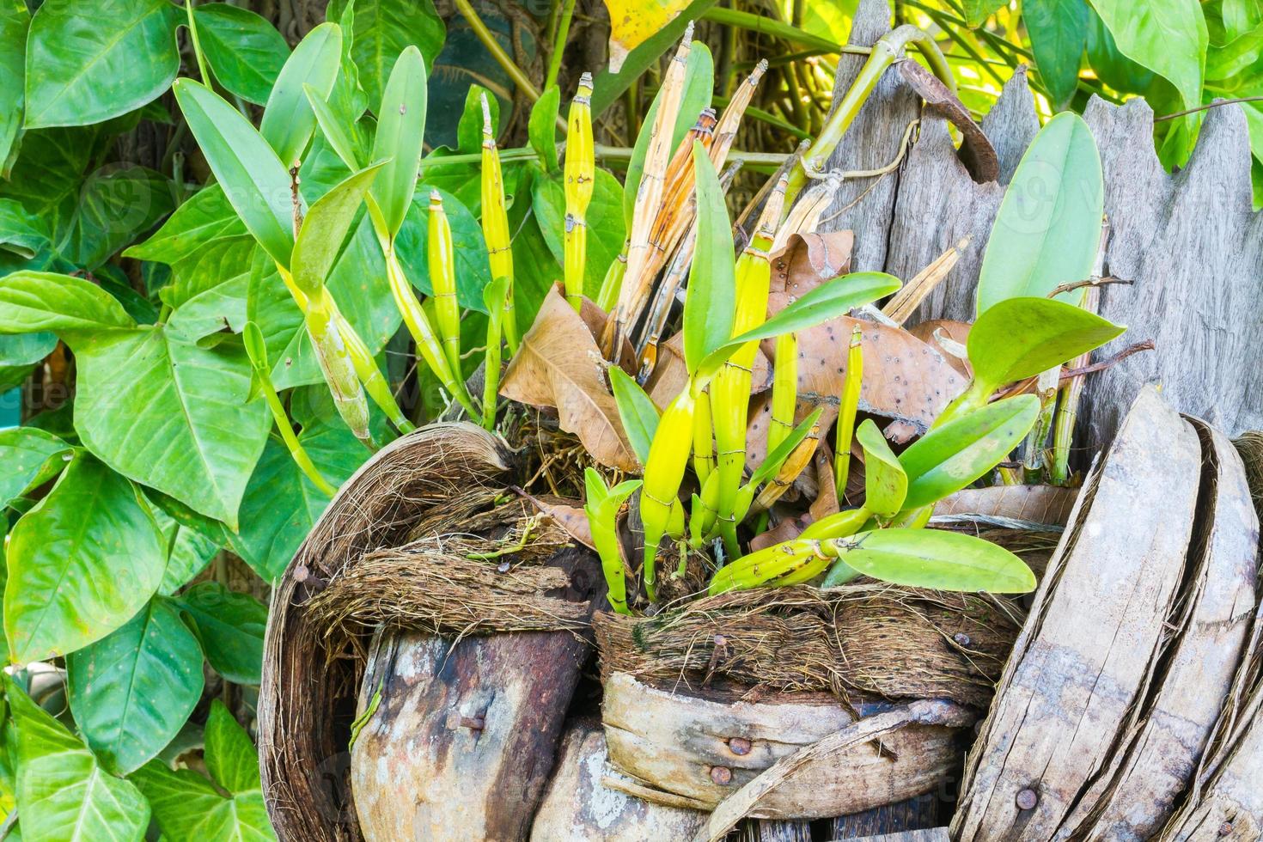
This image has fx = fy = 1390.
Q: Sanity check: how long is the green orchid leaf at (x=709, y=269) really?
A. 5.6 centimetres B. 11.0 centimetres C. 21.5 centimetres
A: B
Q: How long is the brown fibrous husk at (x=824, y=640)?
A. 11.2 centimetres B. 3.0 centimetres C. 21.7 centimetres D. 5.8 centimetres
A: C
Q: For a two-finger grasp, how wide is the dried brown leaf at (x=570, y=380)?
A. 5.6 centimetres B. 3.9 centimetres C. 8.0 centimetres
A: A
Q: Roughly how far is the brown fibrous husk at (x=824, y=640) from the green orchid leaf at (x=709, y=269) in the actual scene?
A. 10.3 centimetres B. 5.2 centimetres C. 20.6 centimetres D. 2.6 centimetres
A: C
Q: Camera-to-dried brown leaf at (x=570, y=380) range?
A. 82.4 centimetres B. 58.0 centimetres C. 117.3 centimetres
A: A
